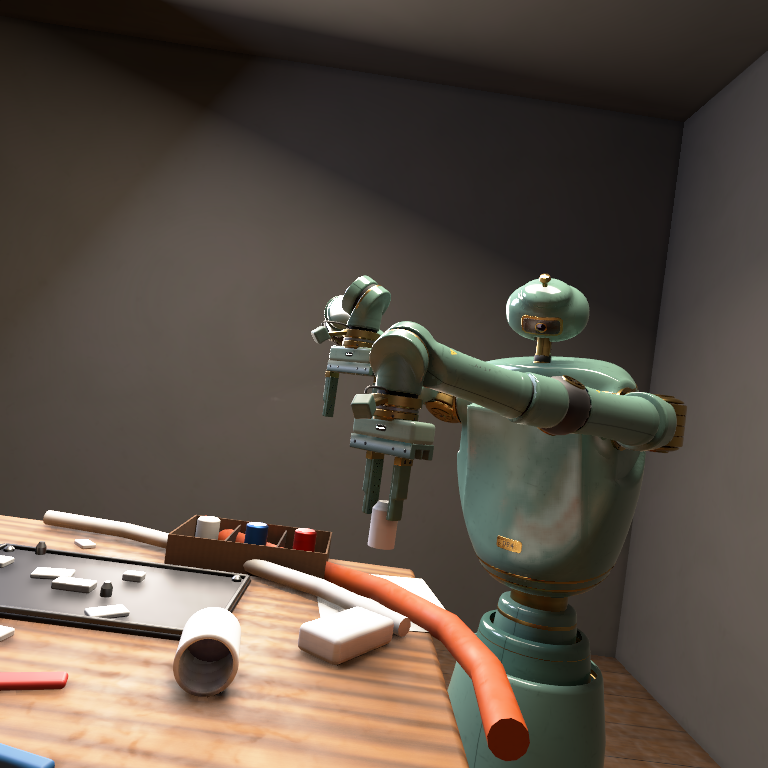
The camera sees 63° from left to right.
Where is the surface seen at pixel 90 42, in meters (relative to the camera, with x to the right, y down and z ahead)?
(-1.387, -1.613, 2.953)

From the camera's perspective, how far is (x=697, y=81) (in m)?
2.682

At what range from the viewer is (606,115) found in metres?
3.026

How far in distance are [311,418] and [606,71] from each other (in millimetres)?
2013

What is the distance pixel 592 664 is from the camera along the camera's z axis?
1442mm

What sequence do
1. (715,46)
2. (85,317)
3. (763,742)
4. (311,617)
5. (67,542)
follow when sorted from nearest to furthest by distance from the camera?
(311,617), (67,542), (763,742), (715,46), (85,317)

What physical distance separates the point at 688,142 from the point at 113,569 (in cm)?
307.2

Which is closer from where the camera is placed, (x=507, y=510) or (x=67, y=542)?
(x=67, y=542)

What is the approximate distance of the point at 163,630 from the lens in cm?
79.3

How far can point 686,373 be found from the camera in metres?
2.680

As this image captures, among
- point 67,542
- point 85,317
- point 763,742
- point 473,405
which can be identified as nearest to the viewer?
point 67,542

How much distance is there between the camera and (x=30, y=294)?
2919 mm

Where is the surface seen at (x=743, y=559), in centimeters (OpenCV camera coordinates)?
(122.3, 59.7, 212.6)

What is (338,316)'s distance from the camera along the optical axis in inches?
49.20

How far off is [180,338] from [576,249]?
193.3 cm

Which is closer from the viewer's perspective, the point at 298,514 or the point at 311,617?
the point at 311,617

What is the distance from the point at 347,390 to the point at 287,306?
1.602ft

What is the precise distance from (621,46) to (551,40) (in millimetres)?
279

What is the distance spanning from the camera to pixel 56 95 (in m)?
2.943

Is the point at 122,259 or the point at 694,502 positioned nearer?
the point at 694,502

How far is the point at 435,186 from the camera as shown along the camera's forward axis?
299.1 cm

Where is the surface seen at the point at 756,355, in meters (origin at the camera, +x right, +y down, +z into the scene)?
(1.318, -0.101, 2.212)

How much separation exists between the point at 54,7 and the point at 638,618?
12.436 feet
